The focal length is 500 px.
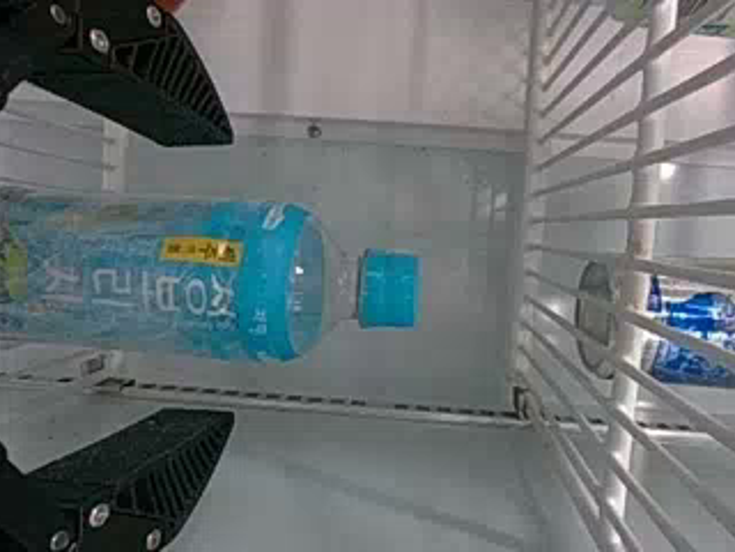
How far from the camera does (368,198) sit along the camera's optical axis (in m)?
0.344

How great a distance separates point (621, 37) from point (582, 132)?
0.483 ft

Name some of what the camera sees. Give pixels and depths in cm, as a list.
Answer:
- blue-capped bottle (148, 277): 18.2 cm

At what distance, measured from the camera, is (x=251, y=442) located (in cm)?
27.6

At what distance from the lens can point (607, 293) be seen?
0.189 metres

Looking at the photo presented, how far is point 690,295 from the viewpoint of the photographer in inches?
6.85

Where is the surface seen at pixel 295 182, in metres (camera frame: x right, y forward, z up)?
(-0.049, 0.348, 0.064)

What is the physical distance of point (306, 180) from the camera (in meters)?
0.348

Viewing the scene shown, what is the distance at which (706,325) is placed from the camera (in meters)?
0.171

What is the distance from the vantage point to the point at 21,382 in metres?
0.310

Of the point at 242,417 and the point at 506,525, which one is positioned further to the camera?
the point at 242,417

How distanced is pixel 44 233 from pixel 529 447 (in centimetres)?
25.2

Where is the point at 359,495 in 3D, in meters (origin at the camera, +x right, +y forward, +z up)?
(-0.003, 0.224, -0.098)

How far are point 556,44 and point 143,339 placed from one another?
260 mm

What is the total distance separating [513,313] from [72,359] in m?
0.283

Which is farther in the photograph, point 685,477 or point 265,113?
point 265,113

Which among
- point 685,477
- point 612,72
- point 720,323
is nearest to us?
point 685,477

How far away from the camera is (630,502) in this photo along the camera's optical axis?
22.2 cm
